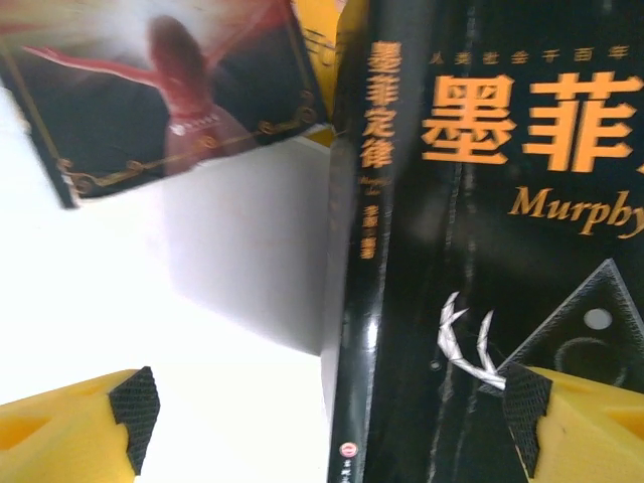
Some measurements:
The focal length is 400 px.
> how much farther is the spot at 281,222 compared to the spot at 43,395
18.2 centimetres
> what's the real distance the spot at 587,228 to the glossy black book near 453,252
3.7 centimetres
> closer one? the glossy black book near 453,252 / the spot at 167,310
The glossy black book near 453,252
